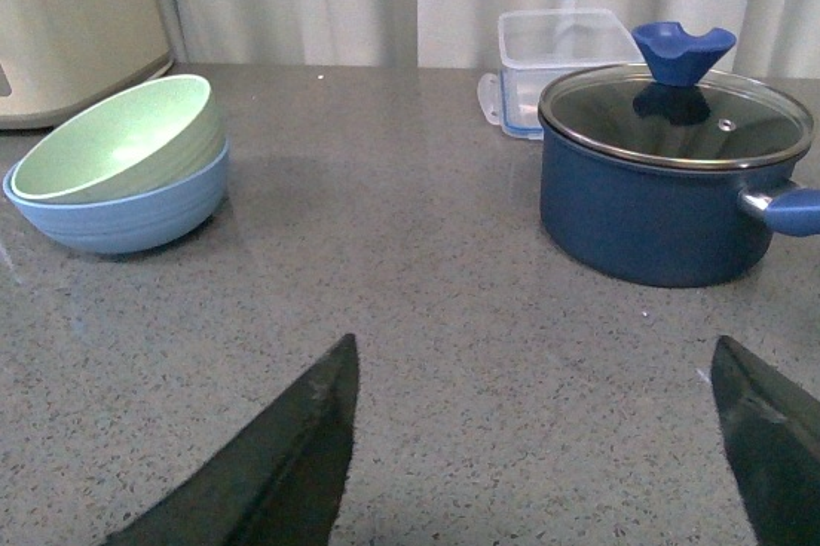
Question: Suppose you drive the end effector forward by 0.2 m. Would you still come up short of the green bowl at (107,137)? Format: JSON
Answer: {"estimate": true}

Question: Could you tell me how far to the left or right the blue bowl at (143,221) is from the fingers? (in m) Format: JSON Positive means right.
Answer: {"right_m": -0.214}

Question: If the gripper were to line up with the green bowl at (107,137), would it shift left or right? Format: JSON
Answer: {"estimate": "left"}

